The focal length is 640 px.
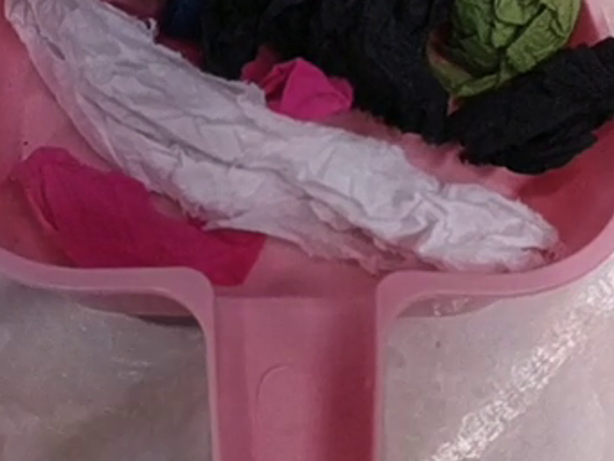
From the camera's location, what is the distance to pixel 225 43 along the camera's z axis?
0.123 metres

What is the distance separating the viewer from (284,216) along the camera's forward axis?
0.115 meters

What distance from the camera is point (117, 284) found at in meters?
0.092

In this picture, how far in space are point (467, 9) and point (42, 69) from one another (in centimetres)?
8.8

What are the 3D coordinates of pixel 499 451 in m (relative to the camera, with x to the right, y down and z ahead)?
(0.045, 0.052, 0.138)

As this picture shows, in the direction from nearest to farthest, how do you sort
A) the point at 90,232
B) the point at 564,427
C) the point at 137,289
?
the point at 137,289 < the point at 90,232 < the point at 564,427

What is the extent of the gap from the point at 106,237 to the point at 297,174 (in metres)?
0.037

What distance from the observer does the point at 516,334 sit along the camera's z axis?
142mm

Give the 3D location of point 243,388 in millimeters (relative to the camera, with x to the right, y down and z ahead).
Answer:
(-9, 23, 92)

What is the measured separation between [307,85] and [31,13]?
5.9 cm

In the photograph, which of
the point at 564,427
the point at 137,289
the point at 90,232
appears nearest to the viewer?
the point at 137,289

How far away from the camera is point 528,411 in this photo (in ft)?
0.458

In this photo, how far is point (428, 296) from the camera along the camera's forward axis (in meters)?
0.095

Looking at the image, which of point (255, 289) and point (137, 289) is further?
point (255, 289)

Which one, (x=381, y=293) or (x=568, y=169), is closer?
(x=381, y=293)

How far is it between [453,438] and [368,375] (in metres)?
0.060

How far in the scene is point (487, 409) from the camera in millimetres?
140

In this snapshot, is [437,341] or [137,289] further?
[437,341]

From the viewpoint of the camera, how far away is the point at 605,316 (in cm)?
14.3

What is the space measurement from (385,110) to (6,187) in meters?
0.079

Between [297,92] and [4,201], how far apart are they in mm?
62

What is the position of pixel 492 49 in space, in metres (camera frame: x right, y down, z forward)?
(0.039, -0.037, 0.124)

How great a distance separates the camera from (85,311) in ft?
0.462
